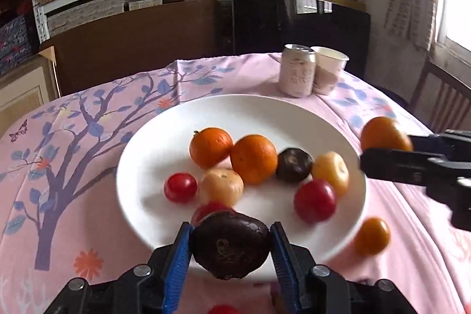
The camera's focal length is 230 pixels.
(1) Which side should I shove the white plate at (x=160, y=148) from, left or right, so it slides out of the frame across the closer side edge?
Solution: right
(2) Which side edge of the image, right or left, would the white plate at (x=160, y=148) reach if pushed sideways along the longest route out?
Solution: right
